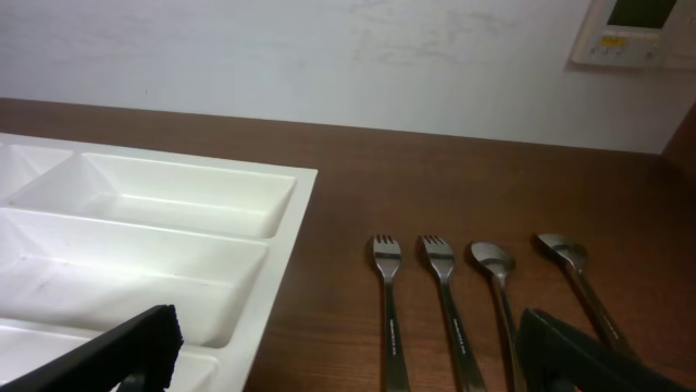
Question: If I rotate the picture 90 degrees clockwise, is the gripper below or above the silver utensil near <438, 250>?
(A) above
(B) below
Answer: (A) above

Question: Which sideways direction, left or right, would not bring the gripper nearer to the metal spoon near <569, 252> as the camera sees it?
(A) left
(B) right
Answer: (A) left

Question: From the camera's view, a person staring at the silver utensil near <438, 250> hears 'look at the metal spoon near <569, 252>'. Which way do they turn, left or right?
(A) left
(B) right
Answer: (B) right

